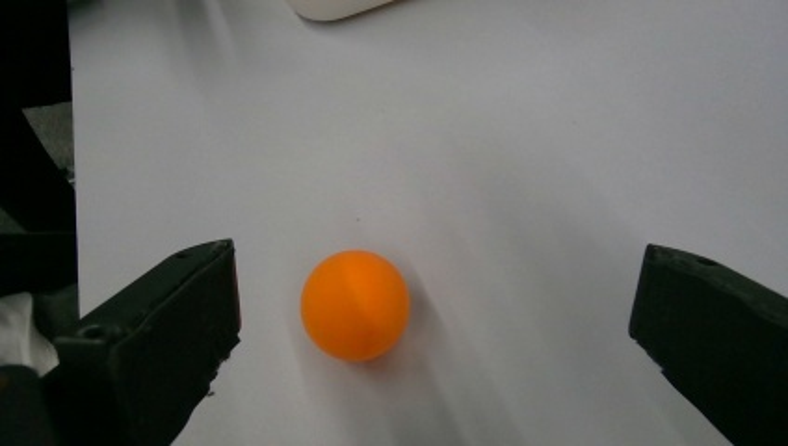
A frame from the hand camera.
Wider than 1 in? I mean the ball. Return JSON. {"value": true}
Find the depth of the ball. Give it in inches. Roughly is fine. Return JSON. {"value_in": 5}
